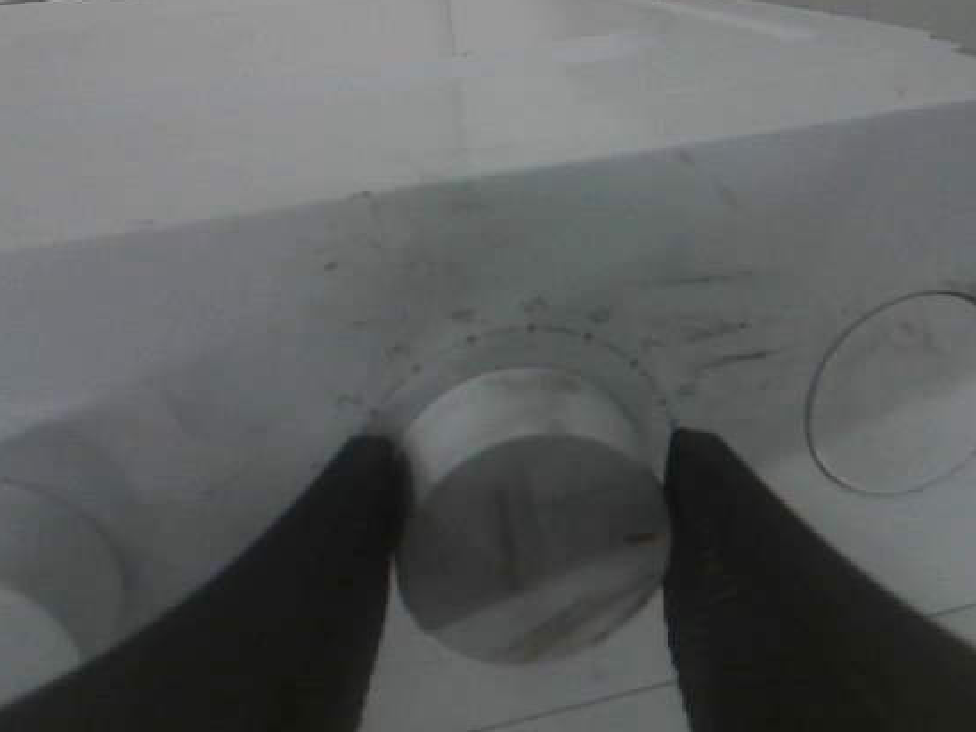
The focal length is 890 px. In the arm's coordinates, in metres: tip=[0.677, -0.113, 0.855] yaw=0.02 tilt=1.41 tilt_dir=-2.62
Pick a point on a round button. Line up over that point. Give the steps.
Round button: at (912, 394)
Where the gripper would land: (524, 501)
Offset right in the picture ~ -0.010 m, after correcting for the viewing angle (in raw pixels, the point is right of the landing spot)
Offset up in the picture ~ -0.006 m, after correcting for the viewing angle (in raw pixels, the point is above the landing spot)
Picture right, in the arm's axes = (cos(yaw), sin(yaw)) = (cos(0.02), sin(0.02)) = (1.000, 0.020)
Picture up, in the arm's axes = (-sin(yaw), cos(yaw)) = (-0.020, 1.000)
Move = offset right * picture right + offset up * picture up = -0.010 * (1.000, 0.020) + (-0.006) * (-0.020, 1.000) = (-0.010, -0.006) m
Target = tip + move = (0.677, -0.113) + (-0.010, -0.006) = (0.667, -0.119) m
Distance to move = sqrt((-0.010)**2 + (-0.006)**2) = 0.012 m
Lined up before the move (within 0.02 m)? 0.012 < 0.02, so yes
